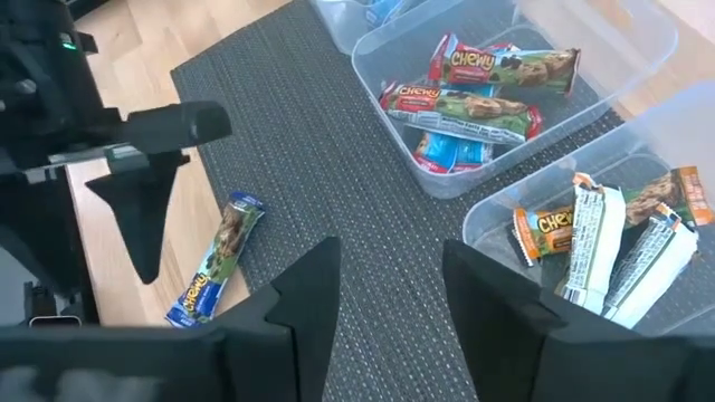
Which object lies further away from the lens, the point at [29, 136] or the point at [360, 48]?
point at [360, 48]

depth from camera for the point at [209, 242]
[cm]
35.0

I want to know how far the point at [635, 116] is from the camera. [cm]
30.6

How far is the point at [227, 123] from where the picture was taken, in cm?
17.8

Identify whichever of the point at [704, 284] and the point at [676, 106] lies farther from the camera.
point at [676, 106]

